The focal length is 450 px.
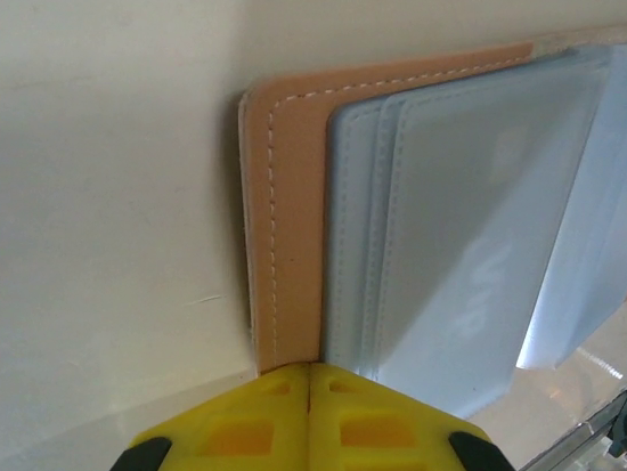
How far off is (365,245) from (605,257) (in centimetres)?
10.7

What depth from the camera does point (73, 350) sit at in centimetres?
6.5

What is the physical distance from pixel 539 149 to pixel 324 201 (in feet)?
0.177

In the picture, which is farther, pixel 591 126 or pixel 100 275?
pixel 591 126

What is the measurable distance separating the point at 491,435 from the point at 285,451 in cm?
15.2

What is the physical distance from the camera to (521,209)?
0.102 m

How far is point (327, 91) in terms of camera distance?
6.4 centimetres

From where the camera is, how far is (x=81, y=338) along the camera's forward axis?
6.5cm

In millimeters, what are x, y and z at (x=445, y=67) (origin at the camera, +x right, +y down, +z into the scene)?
(22, -28, 74)

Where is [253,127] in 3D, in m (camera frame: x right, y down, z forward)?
(-0.008, -0.015, 0.061)

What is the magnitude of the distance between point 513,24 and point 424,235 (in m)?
0.044

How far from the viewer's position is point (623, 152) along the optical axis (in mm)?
120

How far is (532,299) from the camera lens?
126 millimetres

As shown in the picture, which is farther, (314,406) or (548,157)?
(548,157)

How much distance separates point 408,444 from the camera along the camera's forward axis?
6.8cm

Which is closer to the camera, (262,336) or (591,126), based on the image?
(262,336)

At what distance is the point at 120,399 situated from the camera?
0.074 meters

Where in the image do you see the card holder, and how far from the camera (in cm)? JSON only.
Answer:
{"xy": [288, 233], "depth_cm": 7.1}
